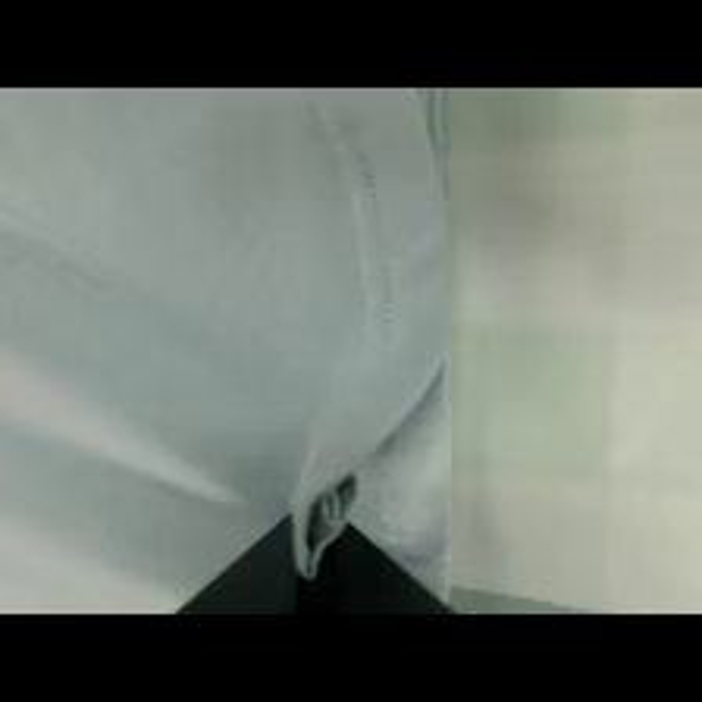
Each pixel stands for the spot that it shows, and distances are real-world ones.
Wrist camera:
the spot at (540, 155) to the spot at (575, 562) straight line: 11.3 cm
distance from camera to the spot at (540, 155): 15.2 cm
distance from camera to the spot at (493, 446): 19.3 cm
Euclidean the spot at (622, 145)–the spot at (546, 296): 3.6 cm
point-to-point distance the spot at (481, 524)–the spot at (365, 180): 10.3 cm
